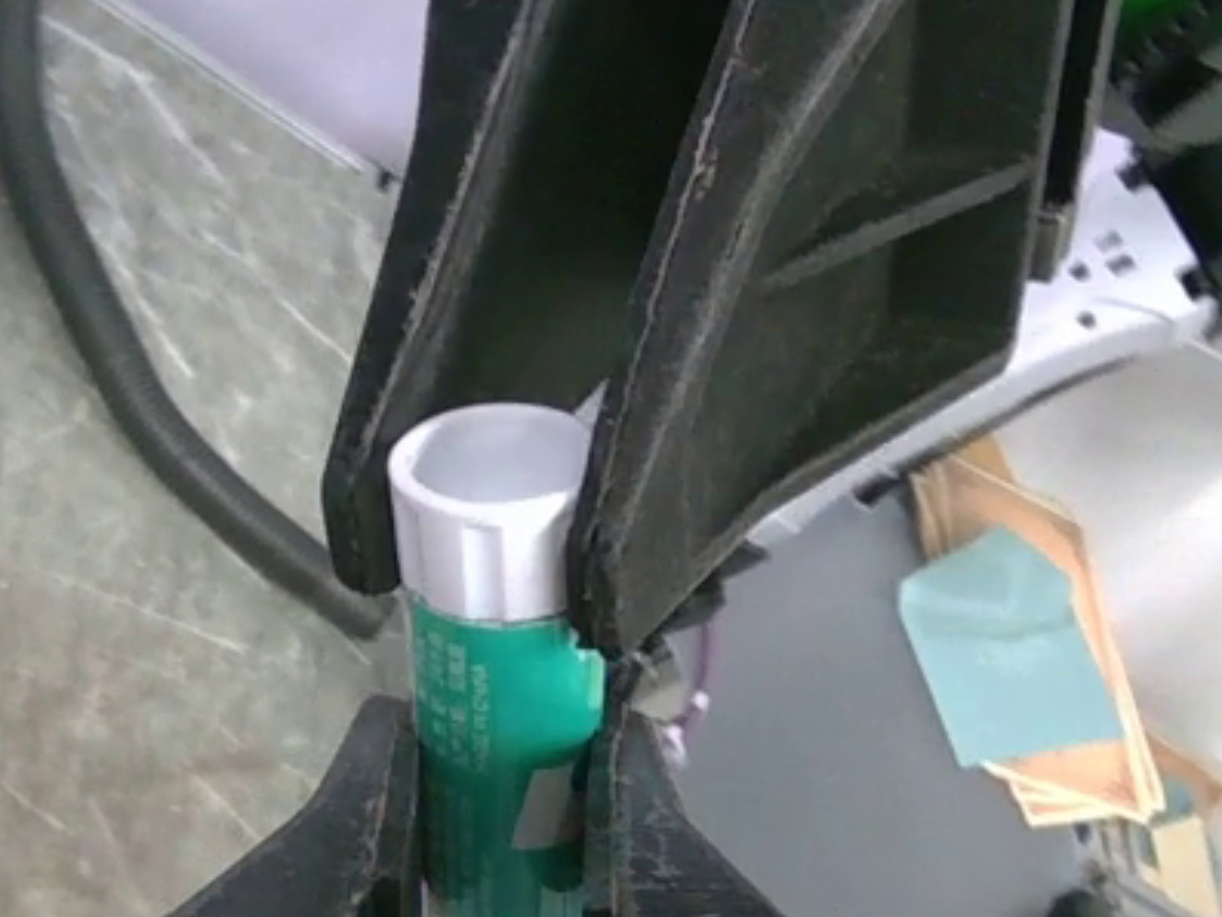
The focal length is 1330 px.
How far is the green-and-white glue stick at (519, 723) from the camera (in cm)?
12.5
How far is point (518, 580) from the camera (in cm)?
11.5
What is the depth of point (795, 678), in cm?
77.4
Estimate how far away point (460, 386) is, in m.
0.130
